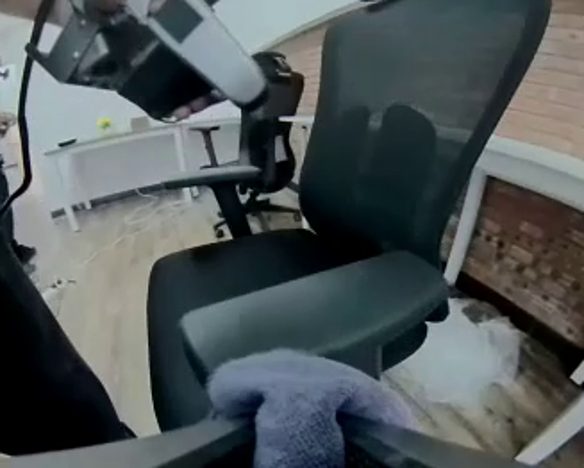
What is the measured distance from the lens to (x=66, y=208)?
6.536 ft

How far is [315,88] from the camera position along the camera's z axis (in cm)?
205.5

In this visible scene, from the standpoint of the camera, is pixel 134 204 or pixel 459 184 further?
pixel 134 204

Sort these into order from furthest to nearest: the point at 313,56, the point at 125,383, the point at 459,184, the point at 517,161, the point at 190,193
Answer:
1. the point at 190,193
2. the point at 313,56
3. the point at 125,383
4. the point at 517,161
5. the point at 459,184

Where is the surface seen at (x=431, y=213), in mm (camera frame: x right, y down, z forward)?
(210, -36, 385)

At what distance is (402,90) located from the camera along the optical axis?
437 millimetres

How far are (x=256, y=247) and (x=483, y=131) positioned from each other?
52.8 centimetres

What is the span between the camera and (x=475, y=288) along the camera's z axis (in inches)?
44.90

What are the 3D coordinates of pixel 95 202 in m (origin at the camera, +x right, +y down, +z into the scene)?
(-2.196, -0.420, 2.705)

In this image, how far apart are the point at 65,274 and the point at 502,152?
2.165m

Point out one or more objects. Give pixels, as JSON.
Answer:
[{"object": "purple-blue terry cloth", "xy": [290, 397]}, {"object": "red brick wall", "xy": [565, 258]}]

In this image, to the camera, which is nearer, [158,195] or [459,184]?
[459,184]

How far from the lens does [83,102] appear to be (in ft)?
7.656

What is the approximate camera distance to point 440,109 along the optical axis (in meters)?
0.375

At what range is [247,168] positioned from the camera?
0.682 metres

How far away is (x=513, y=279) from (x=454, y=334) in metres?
0.427

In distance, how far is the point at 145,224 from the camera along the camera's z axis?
2.124m

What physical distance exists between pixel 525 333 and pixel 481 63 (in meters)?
1.183
